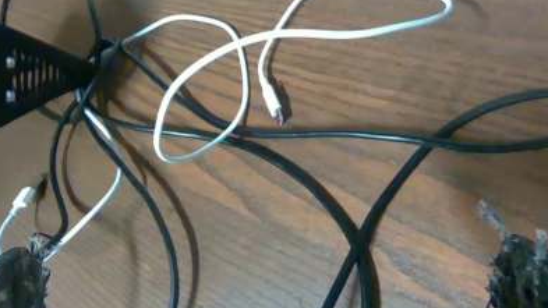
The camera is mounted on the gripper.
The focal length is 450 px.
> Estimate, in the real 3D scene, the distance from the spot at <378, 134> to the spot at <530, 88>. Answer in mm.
70
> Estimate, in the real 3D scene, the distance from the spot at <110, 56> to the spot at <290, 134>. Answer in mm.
182
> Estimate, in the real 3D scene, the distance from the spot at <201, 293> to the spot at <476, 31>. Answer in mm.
197
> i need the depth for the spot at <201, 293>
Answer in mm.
249
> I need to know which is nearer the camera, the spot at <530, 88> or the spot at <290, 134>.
spot at <530, 88>
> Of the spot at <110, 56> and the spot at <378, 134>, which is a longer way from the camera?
spot at <110, 56>
